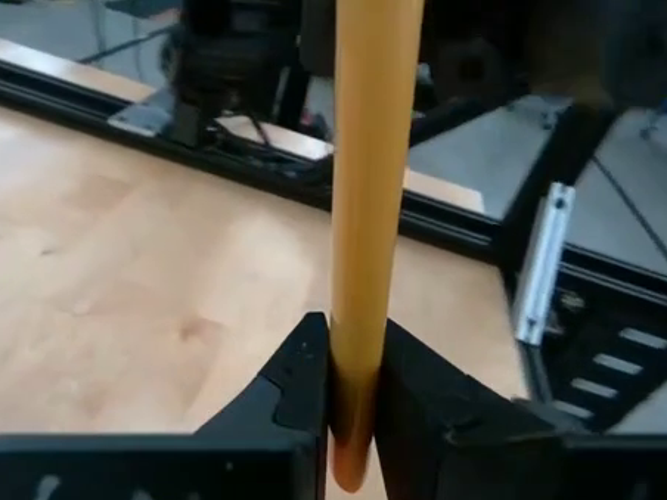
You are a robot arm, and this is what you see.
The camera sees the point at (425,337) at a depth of 40 centimetres.
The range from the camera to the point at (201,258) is 39 centimetres.
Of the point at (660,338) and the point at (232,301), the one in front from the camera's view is the point at (232,301).
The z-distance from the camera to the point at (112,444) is 3 centimetres.
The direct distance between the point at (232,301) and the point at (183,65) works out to 24 centimetres.
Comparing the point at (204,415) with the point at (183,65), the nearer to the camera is the point at (204,415).
